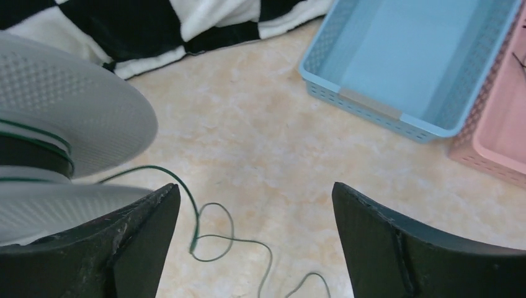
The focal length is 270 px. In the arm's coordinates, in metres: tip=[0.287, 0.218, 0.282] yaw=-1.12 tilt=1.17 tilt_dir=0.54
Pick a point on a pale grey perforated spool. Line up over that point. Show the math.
Pale grey perforated spool: at (64, 97)
Where the gripper would land: (291, 215)
Gap right in the picture ≈ -0.092 m
Gap up in the picture ≈ 0.041 m
Picture right, in the arm's axes = (cos(yaw), sin(yaw)) = (cos(-1.12), sin(-1.12)) = (0.436, -0.900)
Picture up, in the arm's axes = (-sin(yaw), cos(yaw)) = (0.900, 0.436)
Move = gap right × picture right + gap up × picture up = -0.092 × (0.436, -0.900) + 0.041 × (0.900, 0.436) = (-0.003, 0.101) m
Target = tip + move = (0.287, 0.218) + (-0.003, 0.101) = (0.284, 0.319) m
Distance to move = √((-0.003)² + 0.101²) = 0.101 m
Lined up before moving (within 0.02 m)? 0.101 ≥ 0.02, so no
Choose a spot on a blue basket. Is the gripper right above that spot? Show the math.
Blue basket: at (401, 55)
Where the gripper would land: (291, 215)
Gap right in the picture ≈ 0.182 m
Gap up in the picture ≈ 0.245 m
Picture right, in the arm's axes = (cos(yaw), sin(yaw)) = (cos(-1.12), sin(-1.12)) = (0.436, -0.900)
Picture up, in the arm's axes = (-sin(yaw), cos(yaw)) = (0.900, 0.436)
Move = gap right × picture right + gap up × picture up = 0.182 × (0.436, -0.900) + 0.245 × (0.900, 0.436) = (0.300, -0.057) m
Target = tip + move = (0.287, 0.218) + (0.300, -0.057) = (0.587, 0.161) m
Distance to move = √(0.300² + (-0.057)²) = 0.305 m
Lined up (within 0.02 m)? 0.305 ≥ 0.02, so no
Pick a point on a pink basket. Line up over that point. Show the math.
Pink basket: at (497, 156)
Where the gripper would land: (291, 215)
Gap right in the picture ≈ 0.238 m
Gap up in the picture ≈ 0.057 m
Picture right, in the arm's axes = (cos(yaw), sin(yaw)) = (cos(-1.12), sin(-1.12)) = (0.436, -0.900)
Picture up, in the arm's axes = (-sin(yaw), cos(yaw)) = (0.900, 0.436)
Move = gap right × picture right + gap up × picture up = 0.238 × (0.436, -0.900) + 0.057 × (0.900, 0.436) = (0.155, -0.189) m
Target = tip + move = (0.287, 0.218) + (0.155, -0.189) = (0.442, 0.029) m
Distance to move = √(0.155² + (-0.189)²) = 0.244 m
Lined up before moving (within 0.02 m)? 0.244 ≥ 0.02, so no
